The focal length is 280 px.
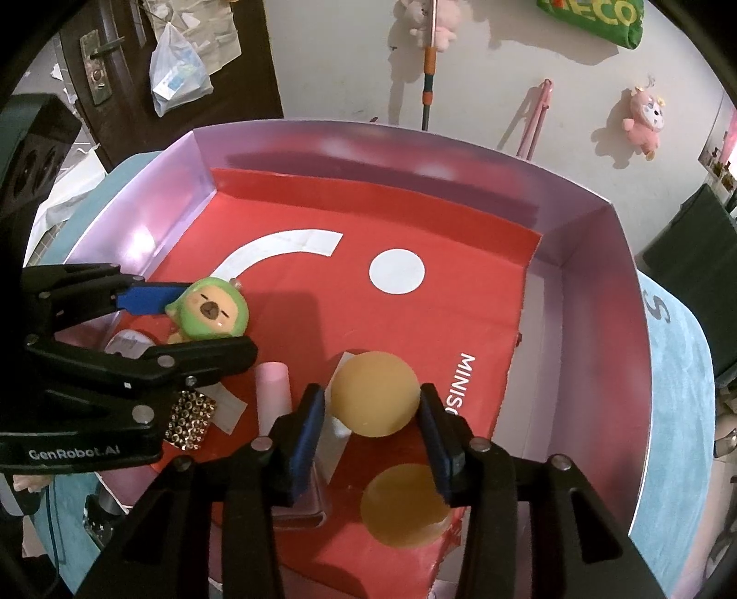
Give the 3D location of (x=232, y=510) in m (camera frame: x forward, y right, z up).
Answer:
(0.049, -0.032, -0.044)

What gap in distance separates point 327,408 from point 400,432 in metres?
0.036

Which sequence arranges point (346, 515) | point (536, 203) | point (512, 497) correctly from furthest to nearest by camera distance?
point (536, 203), point (346, 515), point (512, 497)

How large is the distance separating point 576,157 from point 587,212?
3.339ft

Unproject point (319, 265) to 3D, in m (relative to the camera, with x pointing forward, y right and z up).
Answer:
(0.170, -0.030, 0.034)

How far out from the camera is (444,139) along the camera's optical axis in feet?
0.415

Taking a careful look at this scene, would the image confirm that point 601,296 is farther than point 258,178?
No

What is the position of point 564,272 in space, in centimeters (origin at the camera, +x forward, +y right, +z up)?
(15.4, 13.0, 3.2)

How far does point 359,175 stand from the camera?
166mm

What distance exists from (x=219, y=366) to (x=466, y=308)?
12.6cm

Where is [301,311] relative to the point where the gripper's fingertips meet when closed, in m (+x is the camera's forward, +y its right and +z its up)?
(0.027, -0.039, 0.041)

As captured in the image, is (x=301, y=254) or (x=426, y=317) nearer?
(x=426, y=317)

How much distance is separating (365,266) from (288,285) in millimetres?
48

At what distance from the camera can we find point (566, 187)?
0.115 metres

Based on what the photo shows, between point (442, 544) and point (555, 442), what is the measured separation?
7.5 cm

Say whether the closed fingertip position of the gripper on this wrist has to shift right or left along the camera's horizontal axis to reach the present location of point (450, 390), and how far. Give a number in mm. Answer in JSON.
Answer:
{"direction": "right", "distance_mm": 39}

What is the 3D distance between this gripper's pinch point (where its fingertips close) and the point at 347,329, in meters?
0.039

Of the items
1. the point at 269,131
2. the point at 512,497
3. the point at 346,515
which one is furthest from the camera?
the point at 269,131

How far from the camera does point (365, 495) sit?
0.096 m

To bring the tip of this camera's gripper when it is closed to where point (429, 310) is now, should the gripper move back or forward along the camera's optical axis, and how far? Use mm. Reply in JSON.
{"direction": "forward", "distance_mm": 21}

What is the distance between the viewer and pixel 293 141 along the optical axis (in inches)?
6.19

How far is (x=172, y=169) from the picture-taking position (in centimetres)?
16.7

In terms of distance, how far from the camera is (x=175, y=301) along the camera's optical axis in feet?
0.398

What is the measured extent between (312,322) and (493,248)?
0.117 meters

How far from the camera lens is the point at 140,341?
12.5 cm

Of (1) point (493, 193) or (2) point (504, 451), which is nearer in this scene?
(2) point (504, 451)

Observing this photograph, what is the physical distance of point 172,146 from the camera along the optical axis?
15.6 centimetres
